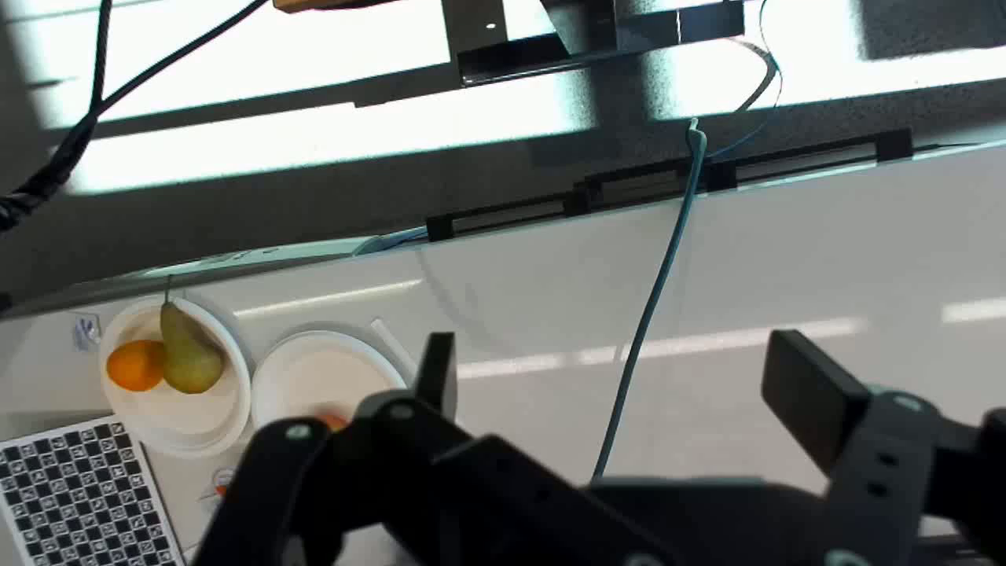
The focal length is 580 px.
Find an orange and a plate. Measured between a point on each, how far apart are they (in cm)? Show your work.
Orange: at (134, 366), depth ≈ 68.8 cm
Plate: at (323, 370), depth ≈ 72.2 cm
Difference across the image ≈ 21.4 cm
Depth difference = 72.2 - 68.8 = 3.4 cm
Straight-line distance = sqrt(difference across the image^2 + depth difference^2) = sqrt(21.4^2 + 3.4^2) = 21.7 cm
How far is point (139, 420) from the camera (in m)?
0.754
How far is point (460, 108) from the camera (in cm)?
135.8
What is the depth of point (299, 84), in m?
1.395
